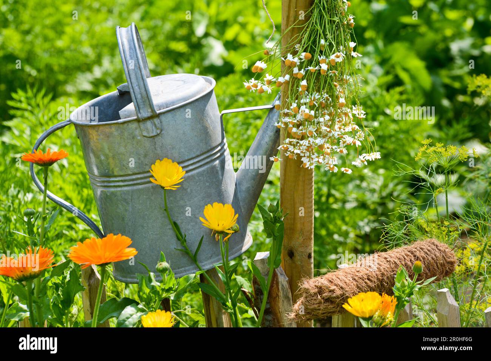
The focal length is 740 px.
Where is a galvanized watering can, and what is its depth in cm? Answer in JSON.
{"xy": [160, 137], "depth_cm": 114.4}
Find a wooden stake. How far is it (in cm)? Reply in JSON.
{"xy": [274, 296], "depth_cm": 123.1}
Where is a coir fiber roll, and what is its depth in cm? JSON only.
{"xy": [371, 277], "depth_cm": 113.2}
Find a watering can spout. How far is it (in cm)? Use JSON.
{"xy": [258, 162], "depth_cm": 127.9}
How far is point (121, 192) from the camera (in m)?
1.170
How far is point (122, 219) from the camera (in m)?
1.183
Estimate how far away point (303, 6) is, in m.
1.172
